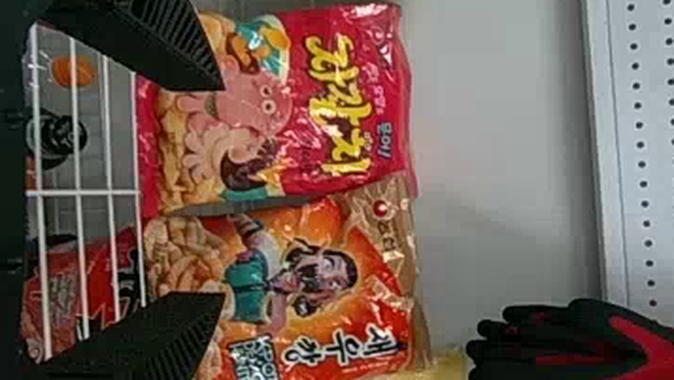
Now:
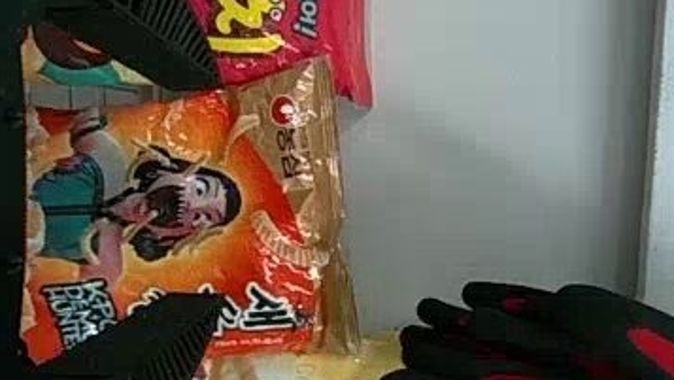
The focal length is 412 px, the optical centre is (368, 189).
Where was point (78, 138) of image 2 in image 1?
[246, 238]
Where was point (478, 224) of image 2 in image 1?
[500, 268]
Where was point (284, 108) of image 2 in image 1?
[380, 207]
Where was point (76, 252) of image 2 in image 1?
[256, 316]
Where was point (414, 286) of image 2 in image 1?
[460, 316]
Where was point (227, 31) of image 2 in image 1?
[339, 159]
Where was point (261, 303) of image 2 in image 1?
[375, 337]
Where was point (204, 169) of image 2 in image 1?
[329, 250]
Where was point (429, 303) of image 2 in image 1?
[485, 323]
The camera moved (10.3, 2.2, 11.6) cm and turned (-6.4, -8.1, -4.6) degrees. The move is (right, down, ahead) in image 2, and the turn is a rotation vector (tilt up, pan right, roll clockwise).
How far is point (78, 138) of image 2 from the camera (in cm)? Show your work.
In image 1: (246, 238)
Lens distortion: small
Corrected for the turn = (246, 238) rotated by (6.4, 8.1, 4.6) degrees = (306, 184)
Disparity in x = 306 − 78 = 228 px
Pixels from centre = 306 − 368 = -62 px
Depth = (focal length × move right − pixels from centre × move ahead) ÷ disparity = (412 × 10.3 − (-62) × 11.6) ÷ 228 = (4243.6 − (-719.2)) ÷ 228 = 4962.8 ÷ 228 = 21.8 cm
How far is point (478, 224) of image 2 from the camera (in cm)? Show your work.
In image 1: (500, 268)
Lens distortion: small
Corrected for the turn = (500, 268) rotated by (6.4, 8.1, 4.6) degrees = (559, 237)
Disparity in x = 559 − 478 = 81 px
Pixels from centre = 559 − 368 = 191 px
Depth = (focal length × move right − pixels from centre × move ahead) ÷ disparity = (412 × 10.3 − 191 × 11.6) ÷ 81 = (4243.6 − 2215.6) ÷ 81 = 2028 ÷ 81 = 25.0 cm
